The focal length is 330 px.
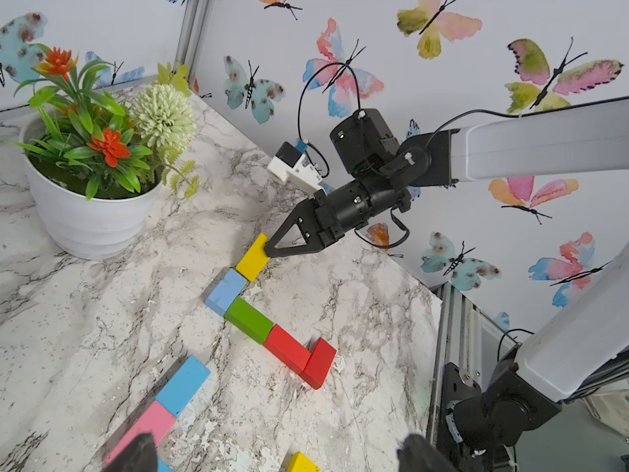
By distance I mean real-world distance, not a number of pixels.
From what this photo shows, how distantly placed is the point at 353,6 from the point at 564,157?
1.429ft

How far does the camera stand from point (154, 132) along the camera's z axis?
32.7 cm

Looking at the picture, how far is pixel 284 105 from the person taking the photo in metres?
0.73

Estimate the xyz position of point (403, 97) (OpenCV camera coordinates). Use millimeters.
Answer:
(156, -232, 645)

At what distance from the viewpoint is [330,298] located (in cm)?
54.2

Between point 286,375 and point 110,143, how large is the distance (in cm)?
31.3

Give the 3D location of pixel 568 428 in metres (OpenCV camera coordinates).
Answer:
(0.483, 0.349, 0.684)

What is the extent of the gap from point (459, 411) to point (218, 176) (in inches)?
20.00

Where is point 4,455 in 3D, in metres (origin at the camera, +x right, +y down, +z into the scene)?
(-0.249, 0.165, 0.230)

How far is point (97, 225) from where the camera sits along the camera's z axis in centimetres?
30.7

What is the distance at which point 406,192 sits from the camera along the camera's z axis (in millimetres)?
447

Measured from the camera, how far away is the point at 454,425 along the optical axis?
493 millimetres

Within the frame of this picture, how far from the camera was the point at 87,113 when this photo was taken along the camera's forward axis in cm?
25.7

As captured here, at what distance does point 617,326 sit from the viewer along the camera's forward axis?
0.34m

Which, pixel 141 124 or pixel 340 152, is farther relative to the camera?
pixel 340 152

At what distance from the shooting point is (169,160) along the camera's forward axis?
0.33 m

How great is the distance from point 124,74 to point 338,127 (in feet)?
1.47

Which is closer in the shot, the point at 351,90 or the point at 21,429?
the point at 21,429

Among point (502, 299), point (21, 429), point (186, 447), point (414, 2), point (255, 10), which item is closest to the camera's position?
point (21, 429)

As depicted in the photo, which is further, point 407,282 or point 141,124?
point 407,282

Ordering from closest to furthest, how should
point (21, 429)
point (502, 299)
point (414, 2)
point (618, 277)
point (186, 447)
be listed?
point (21, 429) → point (186, 447) → point (618, 277) → point (414, 2) → point (502, 299)

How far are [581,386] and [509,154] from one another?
0.27 meters

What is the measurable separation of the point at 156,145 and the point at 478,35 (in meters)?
0.52
